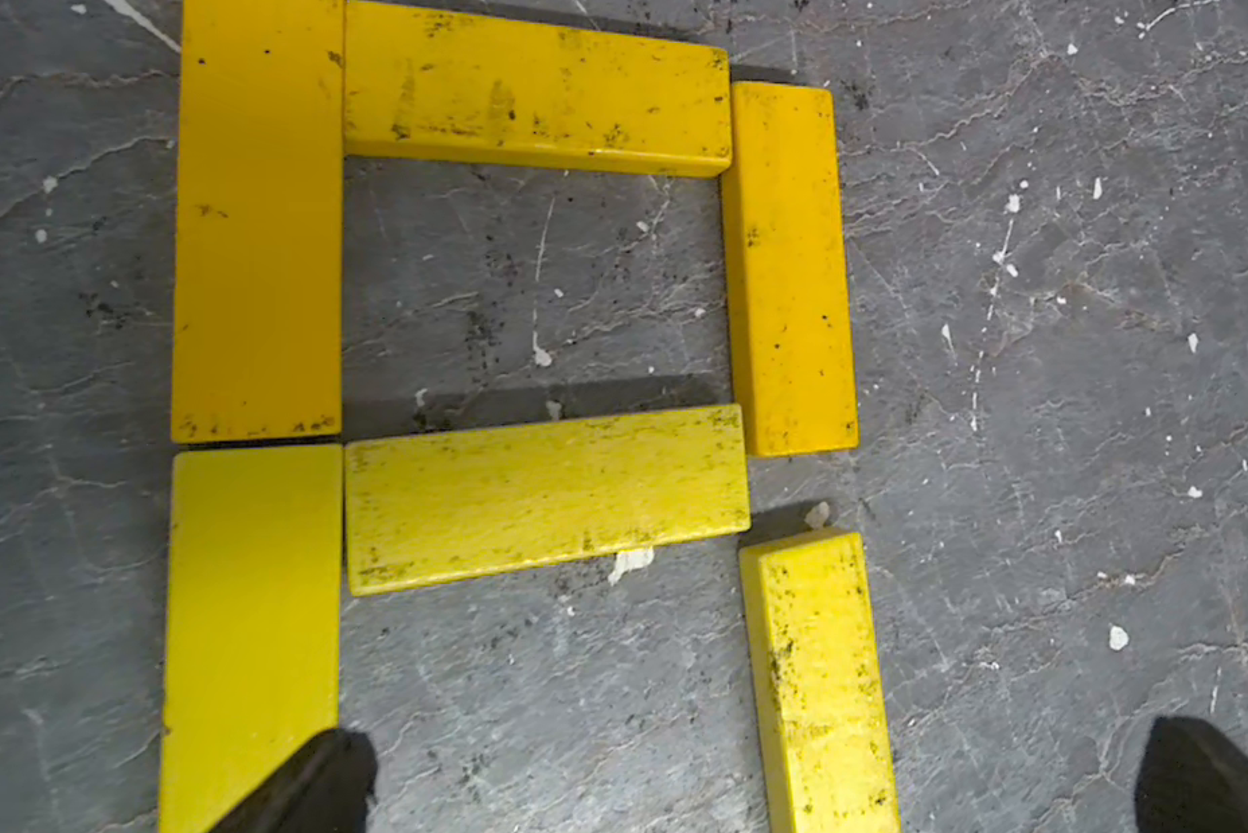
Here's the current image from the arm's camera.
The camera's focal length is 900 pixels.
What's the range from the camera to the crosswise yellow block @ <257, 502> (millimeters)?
It's 176 mm away.
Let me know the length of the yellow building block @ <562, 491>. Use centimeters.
That's around 8.8 cm.
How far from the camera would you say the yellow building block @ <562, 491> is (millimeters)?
Close to 201 mm.
